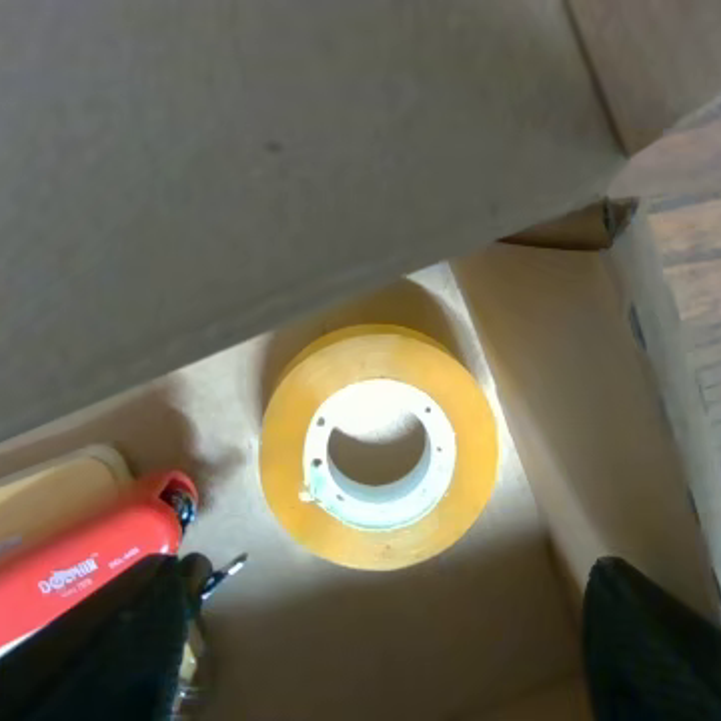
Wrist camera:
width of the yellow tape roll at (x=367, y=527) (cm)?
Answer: 6
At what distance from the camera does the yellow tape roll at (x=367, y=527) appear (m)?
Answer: 0.15
